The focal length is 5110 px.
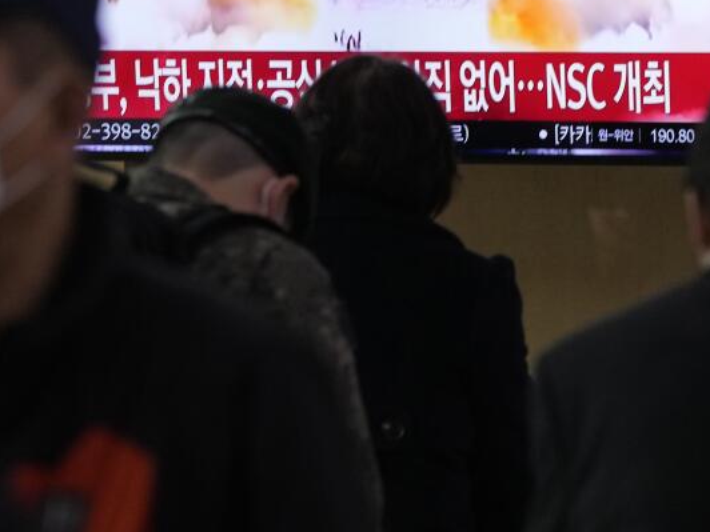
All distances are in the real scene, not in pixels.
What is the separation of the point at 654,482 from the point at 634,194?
22.7ft

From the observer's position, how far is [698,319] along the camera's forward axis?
4.83 m

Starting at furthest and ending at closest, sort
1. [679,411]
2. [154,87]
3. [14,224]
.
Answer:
1. [154,87]
2. [679,411]
3. [14,224]

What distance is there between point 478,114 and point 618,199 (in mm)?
991

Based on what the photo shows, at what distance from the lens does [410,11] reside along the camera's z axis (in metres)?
10.7

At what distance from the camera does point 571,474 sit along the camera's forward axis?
495cm

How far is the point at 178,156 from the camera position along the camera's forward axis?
6316mm

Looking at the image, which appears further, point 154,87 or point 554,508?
point 154,87

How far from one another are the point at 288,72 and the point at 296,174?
14.4ft

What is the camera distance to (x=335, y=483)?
364 cm

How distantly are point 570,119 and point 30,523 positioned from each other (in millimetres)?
7706

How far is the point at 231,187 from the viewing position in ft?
20.8

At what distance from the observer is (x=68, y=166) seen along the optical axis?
3.82 metres

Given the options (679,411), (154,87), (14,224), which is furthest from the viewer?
(154,87)

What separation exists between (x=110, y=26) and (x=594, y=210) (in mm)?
1431

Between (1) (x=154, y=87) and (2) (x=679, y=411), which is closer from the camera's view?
(2) (x=679, y=411)

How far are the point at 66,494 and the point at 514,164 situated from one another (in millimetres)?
7900

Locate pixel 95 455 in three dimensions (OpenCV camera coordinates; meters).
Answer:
(-0.18, 0.13, 3.60)

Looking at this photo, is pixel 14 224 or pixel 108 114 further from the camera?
pixel 108 114

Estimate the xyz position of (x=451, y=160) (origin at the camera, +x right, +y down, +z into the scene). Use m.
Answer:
(0.15, -0.16, 7.85)

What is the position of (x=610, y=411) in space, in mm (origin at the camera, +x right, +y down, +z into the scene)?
(242, 138, 4840)

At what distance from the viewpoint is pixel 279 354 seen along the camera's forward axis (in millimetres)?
3697

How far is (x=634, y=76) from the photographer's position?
417 inches
